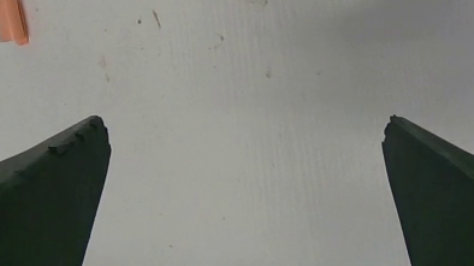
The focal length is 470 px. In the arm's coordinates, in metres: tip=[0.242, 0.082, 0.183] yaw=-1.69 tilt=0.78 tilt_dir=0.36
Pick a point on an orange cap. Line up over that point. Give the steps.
Orange cap: at (6, 6)
Where the gripper would land: (357, 49)
Gap right in the picture ≈ -0.297 m
Gap up in the picture ≈ 0.020 m
Picture right, in the arm's axes = (cos(yaw), sin(yaw)) = (cos(-1.69), sin(-1.69)) = (-0.119, -0.993)
Picture up, in the arm's axes = (-sin(yaw), cos(yaw)) = (0.993, -0.119)
Move = gap right × picture right + gap up × picture up = -0.297 × (-0.119, -0.993) + 0.020 × (0.993, -0.119) = (0.055, 0.293) m
Target = tip + move = (0.242, 0.082) + (0.055, 0.293) = (0.297, 0.375) m
Distance to move = √(0.055² + 0.293²) = 0.298 m
Already lined up (within 0.02 m)? 0.298 ≥ 0.02, so no
